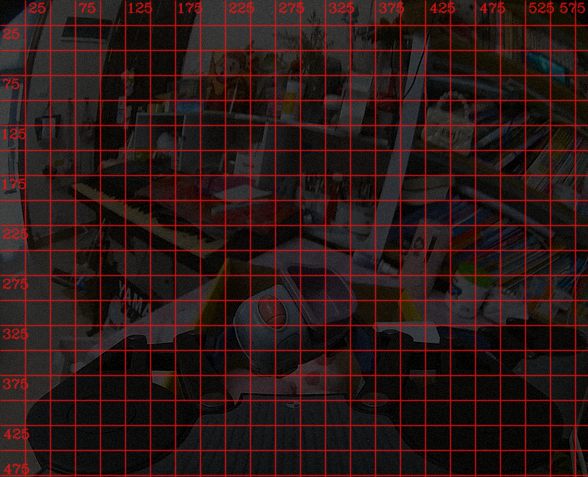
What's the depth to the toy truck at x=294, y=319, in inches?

roughly 4.3 in

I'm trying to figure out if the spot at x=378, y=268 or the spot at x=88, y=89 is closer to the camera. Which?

the spot at x=378, y=268

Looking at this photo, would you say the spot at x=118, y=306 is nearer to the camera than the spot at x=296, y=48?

no

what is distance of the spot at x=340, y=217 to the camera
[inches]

roughly 34.2 in

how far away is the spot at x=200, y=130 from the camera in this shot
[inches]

roughly 38.9 in

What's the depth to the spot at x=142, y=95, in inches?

roughly 52.6 in

